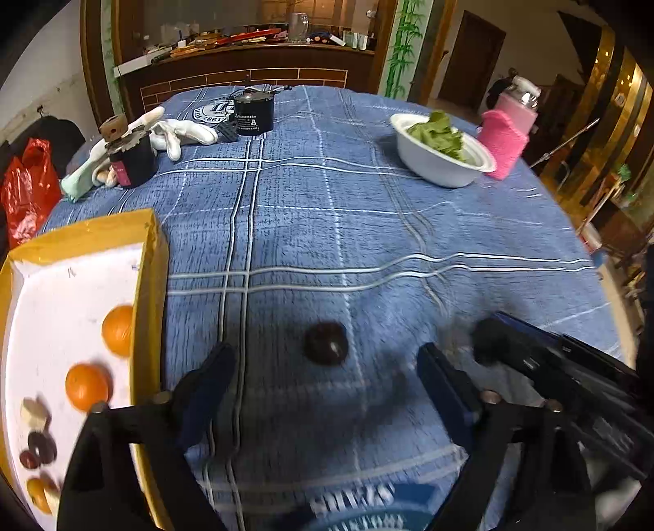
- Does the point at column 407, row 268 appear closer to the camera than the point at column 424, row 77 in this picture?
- Yes
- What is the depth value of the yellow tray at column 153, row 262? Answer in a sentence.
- The yellow tray at column 153, row 262 appears at a camera distance of 5.7 inches.
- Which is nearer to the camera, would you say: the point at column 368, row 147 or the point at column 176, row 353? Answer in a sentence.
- Between the point at column 176, row 353 and the point at column 368, row 147, the nearer to the camera turns out to be the point at column 176, row 353.
